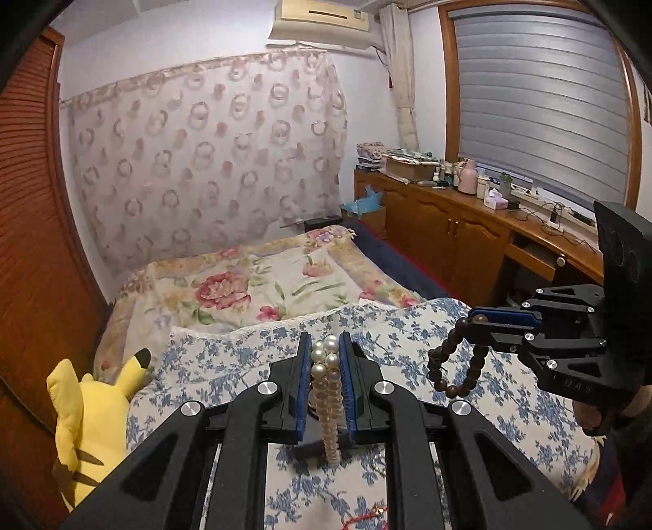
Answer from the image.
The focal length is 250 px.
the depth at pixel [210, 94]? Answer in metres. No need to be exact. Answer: ~1.4 m
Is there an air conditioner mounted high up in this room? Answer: Yes, there is.
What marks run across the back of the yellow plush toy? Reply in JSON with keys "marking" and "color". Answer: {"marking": "stripes", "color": "brown"}
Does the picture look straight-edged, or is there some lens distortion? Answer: There is noticeable wide-angle distortion, with straight lines bending towards the edges.
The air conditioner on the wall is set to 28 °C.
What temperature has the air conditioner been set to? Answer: The air conditioner is set to 28 °C.
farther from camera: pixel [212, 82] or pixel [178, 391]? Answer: pixel [212, 82]
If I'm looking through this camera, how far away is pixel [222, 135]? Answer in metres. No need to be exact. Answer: ~1.6 m
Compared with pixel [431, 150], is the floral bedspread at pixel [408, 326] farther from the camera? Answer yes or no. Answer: no
